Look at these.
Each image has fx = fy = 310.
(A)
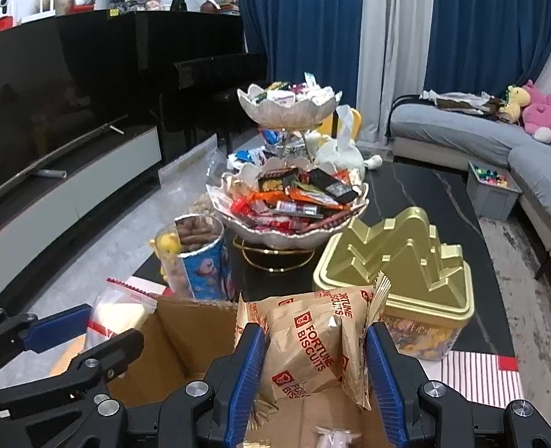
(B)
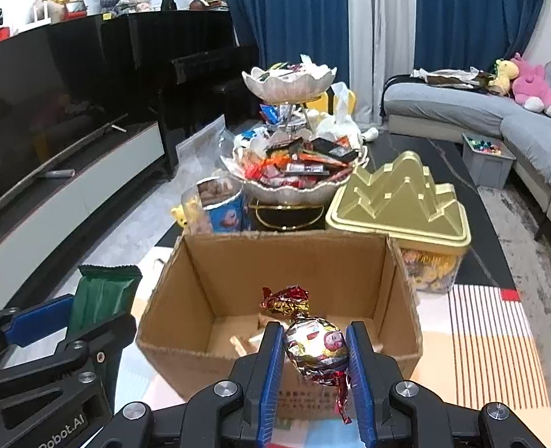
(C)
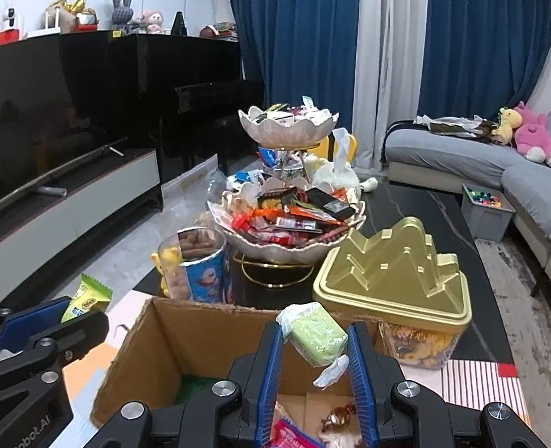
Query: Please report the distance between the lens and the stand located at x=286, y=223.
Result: 0.50 m
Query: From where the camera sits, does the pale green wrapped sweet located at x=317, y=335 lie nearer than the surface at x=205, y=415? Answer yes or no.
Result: no
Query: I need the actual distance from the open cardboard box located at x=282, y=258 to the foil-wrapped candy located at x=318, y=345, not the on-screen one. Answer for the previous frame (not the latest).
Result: 0.23 m
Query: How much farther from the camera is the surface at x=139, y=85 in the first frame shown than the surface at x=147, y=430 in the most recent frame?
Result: 1.52 m
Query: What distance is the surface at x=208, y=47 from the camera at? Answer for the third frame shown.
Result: 2.10 m
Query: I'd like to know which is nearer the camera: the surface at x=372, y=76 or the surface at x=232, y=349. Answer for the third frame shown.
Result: the surface at x=232, y=349
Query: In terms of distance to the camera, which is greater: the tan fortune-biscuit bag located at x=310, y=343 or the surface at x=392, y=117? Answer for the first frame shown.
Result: the surface at x=392, y=117
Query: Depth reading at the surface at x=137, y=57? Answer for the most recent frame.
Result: 1.49 m
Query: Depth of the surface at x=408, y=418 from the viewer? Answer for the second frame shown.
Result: 0.06 m
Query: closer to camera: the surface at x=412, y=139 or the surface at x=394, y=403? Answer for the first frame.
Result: the surface at x=394, y=403
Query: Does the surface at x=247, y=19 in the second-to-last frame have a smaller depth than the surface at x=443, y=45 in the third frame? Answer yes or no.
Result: no
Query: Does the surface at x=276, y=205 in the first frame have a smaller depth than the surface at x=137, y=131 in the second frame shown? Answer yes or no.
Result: yes
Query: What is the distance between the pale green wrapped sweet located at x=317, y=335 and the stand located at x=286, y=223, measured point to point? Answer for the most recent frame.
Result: 0.39 m
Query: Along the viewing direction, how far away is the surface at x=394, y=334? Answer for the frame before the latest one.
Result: 0.28 m
